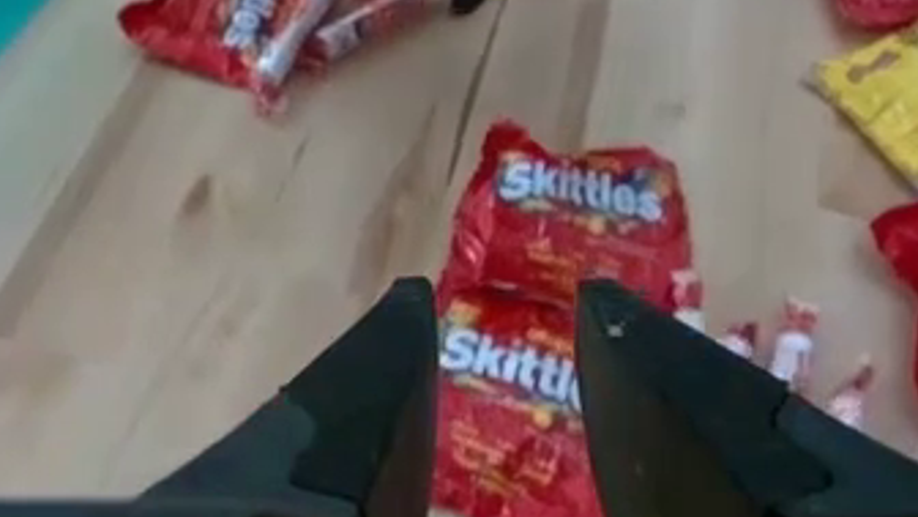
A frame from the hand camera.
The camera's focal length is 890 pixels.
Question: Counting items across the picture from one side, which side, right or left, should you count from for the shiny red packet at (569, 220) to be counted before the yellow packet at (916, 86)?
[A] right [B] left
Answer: B

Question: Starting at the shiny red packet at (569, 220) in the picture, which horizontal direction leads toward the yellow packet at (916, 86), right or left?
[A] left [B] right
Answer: B

